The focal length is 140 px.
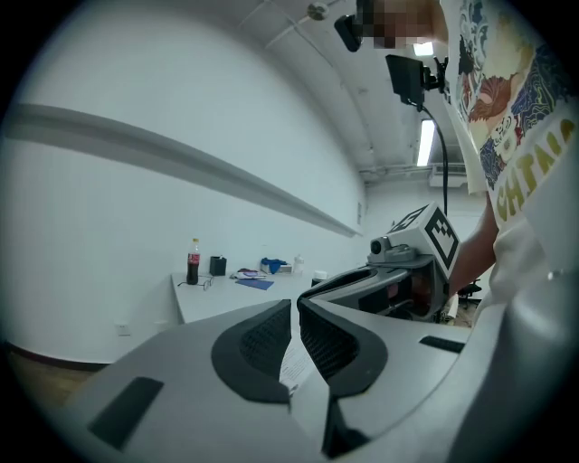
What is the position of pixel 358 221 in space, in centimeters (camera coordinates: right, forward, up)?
(151.6, 305.5, 26.2)

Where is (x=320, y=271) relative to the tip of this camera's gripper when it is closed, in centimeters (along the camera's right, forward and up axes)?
(13.3, 60.4, -16.0)

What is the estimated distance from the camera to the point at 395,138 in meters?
2.013

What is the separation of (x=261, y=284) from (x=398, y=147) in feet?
11.467

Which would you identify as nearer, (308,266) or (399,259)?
(399,259)

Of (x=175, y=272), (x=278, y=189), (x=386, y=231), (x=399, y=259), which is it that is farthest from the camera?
(x=386, y=231)

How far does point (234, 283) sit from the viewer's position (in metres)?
0.755

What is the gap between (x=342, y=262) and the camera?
8.931ft

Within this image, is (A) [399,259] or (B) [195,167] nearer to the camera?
(A) [399,259]

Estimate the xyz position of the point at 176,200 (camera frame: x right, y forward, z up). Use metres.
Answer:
(-0.714, 0.673, 0.194)

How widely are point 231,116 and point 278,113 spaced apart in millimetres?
528

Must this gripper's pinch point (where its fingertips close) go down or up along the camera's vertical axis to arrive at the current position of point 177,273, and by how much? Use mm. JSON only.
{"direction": "down", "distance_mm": 201}

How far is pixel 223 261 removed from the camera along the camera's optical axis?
84.3cm

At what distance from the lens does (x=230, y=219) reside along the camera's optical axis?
961 millimetres

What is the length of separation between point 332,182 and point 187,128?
1.782 metres

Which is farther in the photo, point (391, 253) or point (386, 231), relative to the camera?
point (386, 231)

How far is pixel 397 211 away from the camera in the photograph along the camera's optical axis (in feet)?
10.017

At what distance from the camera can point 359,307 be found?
0.094 meters

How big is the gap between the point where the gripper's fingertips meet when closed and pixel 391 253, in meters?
0.103

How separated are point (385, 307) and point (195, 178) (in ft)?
3.466

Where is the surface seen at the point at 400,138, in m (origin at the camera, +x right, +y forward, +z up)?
(2.072, 1.972, 1.834)

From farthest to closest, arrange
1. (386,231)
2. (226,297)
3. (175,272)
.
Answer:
1. (386,231)
2. (175,272)
3. (226,297)

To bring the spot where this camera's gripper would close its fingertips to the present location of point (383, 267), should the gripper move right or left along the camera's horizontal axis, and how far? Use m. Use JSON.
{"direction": "right", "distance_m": 0.089}

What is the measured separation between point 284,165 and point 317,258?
134.4 centimetres

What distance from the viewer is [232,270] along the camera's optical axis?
3.222ft

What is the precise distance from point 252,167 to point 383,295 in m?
1.033

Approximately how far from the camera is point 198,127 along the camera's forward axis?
59.3 cm
